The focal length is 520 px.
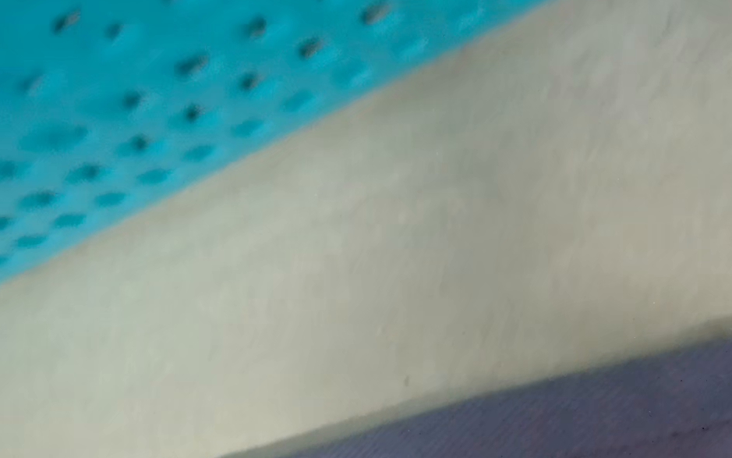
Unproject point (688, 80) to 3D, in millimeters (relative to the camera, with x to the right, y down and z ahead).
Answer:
(58, -25, 87)

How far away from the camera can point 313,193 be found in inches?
4.69

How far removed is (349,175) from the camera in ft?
0.38

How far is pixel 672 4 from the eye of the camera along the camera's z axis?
0.09 m

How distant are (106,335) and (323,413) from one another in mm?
59

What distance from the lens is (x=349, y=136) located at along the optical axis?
0.12m

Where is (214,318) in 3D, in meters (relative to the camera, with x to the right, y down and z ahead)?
(-0.032, 0.019, 0.126)

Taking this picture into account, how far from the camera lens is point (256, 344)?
0.12m

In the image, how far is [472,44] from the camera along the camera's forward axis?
107 millimetres

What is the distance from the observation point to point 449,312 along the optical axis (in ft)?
0.33

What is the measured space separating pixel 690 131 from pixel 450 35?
4.6cm

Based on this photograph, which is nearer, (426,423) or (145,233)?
(426,423)

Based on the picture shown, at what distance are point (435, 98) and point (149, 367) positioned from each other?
0.282 feet

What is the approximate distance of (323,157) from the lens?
0.391 feet

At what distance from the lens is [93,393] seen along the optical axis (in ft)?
0.46

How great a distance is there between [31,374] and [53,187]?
0.203 feet

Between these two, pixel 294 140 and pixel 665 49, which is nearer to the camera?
pixel 665 49

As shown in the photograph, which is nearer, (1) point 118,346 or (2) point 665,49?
(2) point 665,49

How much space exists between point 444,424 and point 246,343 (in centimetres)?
4.7

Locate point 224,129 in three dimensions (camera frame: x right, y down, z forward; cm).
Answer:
(-2.3, -1.6, 10.5)
